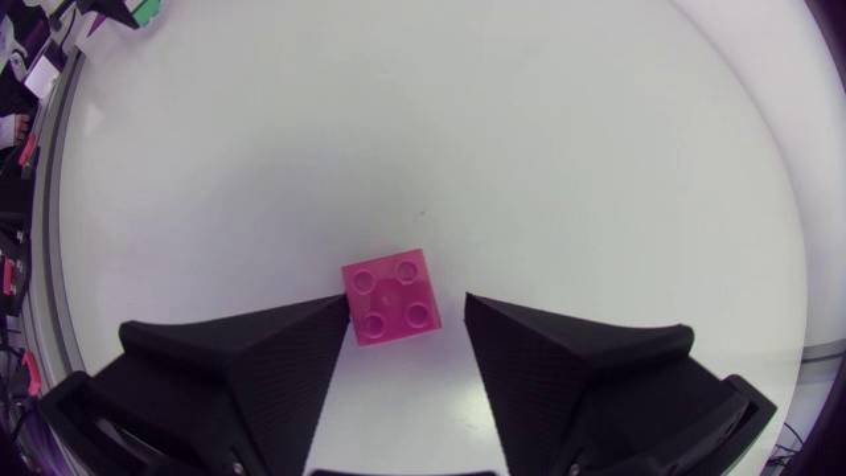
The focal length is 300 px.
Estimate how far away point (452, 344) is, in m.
0.123
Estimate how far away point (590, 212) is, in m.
0.142
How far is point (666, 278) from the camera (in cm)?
13.2
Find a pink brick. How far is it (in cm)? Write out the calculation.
Position in the image: (386, 282)
Edges: (349, 307), (432, 287)
Apparent span = √((432 - 349)² + (307 - 287)²) = 85 px
True span ≈ 3.2 cm
Distance = focal length × true span / apparent span = 300 × 3.2 / 85 = 11.3 cm
